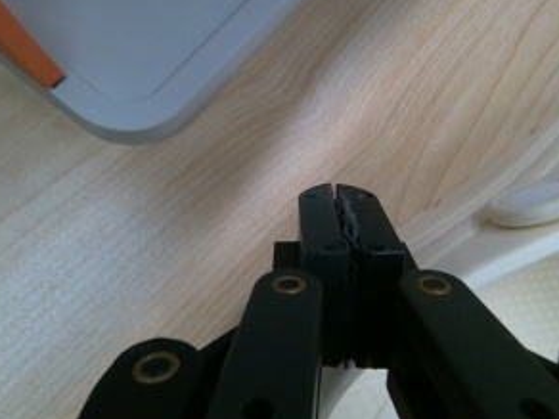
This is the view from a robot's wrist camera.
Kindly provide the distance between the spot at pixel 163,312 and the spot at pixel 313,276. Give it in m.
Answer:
0.070 m.
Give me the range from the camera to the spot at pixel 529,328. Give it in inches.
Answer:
6.1 in.
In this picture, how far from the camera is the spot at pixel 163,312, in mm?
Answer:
129 mm.
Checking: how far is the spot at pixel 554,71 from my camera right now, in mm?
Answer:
182 mm.
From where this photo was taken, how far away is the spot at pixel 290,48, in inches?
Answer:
6.2 in.
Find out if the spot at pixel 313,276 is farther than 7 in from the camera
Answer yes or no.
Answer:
No.
